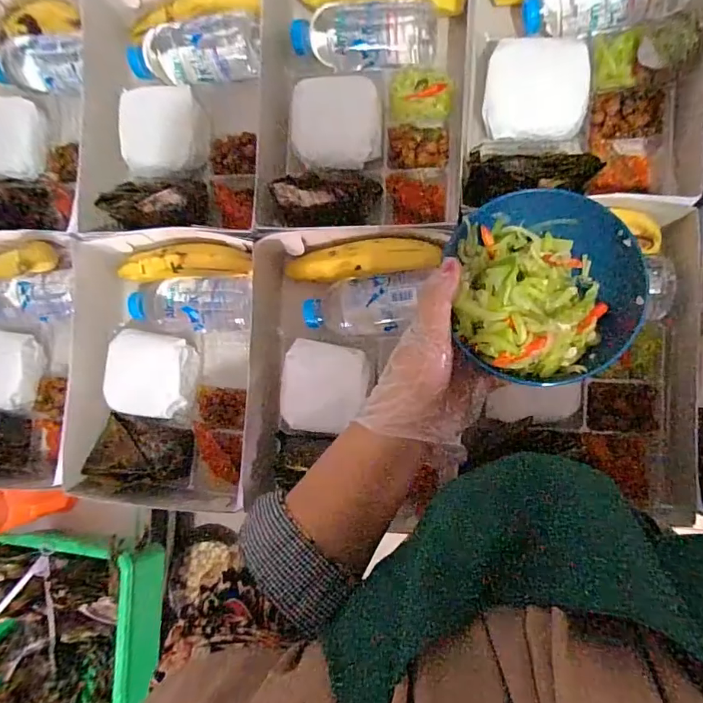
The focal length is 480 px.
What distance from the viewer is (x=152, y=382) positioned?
528 mm

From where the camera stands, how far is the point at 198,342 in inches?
22.41

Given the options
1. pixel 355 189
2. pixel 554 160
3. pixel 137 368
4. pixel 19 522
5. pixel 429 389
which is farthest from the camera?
pixel 19 522

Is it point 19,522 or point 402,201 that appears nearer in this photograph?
point 402,201

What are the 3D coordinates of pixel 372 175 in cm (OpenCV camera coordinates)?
(2.5, -18.2, 50.9)

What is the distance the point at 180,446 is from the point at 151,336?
125 mm

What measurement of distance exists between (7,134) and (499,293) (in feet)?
2.015

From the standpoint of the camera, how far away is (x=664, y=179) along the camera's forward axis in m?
0.439

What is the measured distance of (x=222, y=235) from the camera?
0.523 meters

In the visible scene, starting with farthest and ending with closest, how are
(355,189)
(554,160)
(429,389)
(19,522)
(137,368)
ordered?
(19,522)
(137,368)
(355,189)
(554,160)
(429,389)

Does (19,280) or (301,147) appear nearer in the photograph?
(301,147)

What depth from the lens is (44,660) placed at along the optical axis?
0.779 meters

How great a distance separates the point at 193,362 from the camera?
558 mm

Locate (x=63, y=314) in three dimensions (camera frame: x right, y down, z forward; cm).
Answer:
(-32.2, -3.9, 57.2)

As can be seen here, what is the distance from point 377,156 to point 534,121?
158 millimetres

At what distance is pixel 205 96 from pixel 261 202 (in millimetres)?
172

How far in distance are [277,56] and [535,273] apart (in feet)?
1.211

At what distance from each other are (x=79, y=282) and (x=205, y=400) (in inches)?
7.14

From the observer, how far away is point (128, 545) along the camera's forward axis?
2.446ft

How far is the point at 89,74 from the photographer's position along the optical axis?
56.4 centimetres

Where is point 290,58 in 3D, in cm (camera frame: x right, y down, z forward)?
(-6.2, -31.1, 53.8)

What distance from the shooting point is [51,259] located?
0.565m

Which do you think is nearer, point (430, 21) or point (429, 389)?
point (429, 389)
